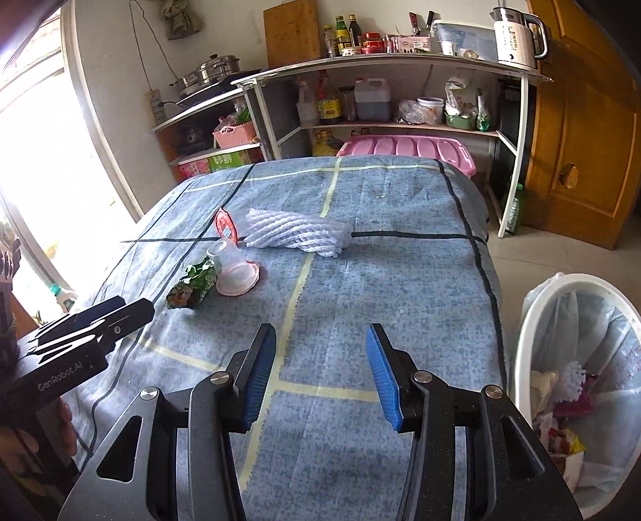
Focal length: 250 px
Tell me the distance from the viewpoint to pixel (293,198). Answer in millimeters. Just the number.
323

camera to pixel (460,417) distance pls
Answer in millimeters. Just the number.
60

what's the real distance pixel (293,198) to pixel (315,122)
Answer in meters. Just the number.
0.995

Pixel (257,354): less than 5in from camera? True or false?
True.

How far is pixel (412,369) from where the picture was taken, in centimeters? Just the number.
8.3

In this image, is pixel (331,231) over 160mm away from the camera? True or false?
True.

